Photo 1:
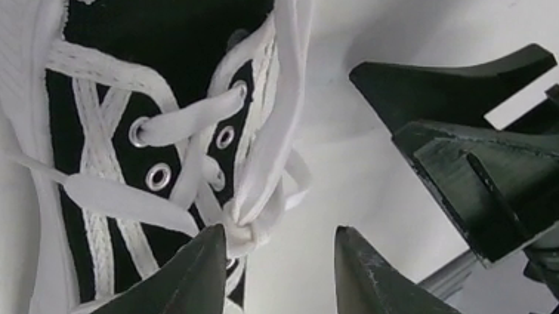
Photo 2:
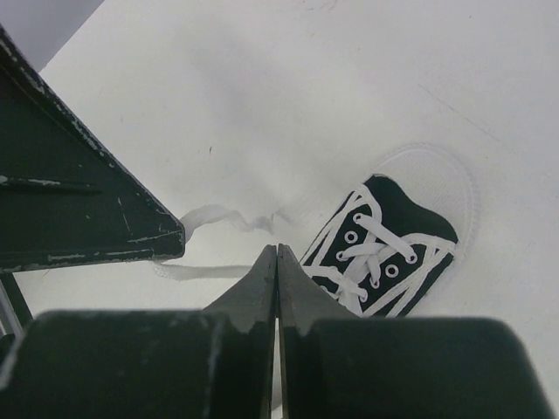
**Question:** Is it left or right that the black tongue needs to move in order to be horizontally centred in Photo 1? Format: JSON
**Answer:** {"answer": "right"}

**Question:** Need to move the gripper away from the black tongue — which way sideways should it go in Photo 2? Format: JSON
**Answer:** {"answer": "left"}

